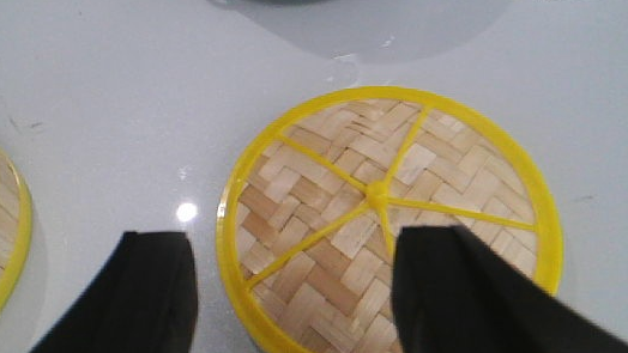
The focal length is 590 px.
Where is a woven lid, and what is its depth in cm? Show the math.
Position in the image: (363, 163)
Endpoints: (251, 332), (506, 135)
Apparent size = √((506 − 251)² + (332 − 135)²) = 322 px
Real size ≈ 22.0 cm
Depth = focal length × real size / apparent size = 590 × 22.0 / 322 = 40.3 cm
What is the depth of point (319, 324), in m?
0.35
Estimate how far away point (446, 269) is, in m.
0.10
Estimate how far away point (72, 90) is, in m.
0.53
